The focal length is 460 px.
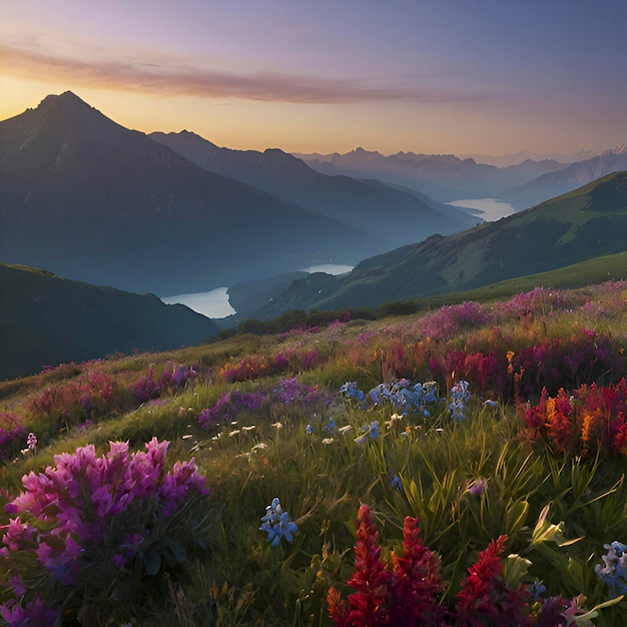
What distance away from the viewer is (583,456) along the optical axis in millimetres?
3010

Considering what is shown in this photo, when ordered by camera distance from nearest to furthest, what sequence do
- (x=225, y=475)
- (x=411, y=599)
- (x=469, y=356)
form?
(x=411, y=599) → (x=225, y=475) → (x=469, y=356)

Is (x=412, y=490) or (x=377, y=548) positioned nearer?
(x=377, y=548)

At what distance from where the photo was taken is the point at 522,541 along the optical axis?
235cm

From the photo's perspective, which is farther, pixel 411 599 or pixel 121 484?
pixel 121 484

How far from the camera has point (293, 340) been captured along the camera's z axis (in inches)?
806

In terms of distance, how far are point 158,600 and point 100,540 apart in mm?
420

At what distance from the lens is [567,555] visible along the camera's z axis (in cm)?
219

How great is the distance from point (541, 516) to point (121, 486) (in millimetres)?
2112

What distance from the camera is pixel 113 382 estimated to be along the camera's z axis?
400 inches

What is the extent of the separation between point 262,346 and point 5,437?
13.4 metres

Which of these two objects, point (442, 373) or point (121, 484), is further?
point (442, 373)

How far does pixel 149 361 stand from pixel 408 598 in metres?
20.4

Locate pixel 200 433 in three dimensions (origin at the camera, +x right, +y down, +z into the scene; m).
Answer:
(-1.39, 1.48, 5.75)

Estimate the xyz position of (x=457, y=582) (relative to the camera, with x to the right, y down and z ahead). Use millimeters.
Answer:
(663, 1240, 2143)

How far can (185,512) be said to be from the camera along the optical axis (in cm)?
262

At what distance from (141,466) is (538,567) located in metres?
2.12

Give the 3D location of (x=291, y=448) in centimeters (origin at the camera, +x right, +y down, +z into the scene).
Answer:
(-16, 101, 347)

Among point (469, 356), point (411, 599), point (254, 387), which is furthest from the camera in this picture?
point (254, 387)

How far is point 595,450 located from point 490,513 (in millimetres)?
1145

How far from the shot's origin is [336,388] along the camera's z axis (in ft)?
21.9

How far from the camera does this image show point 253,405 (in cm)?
611

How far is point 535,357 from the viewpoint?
5.57 metres
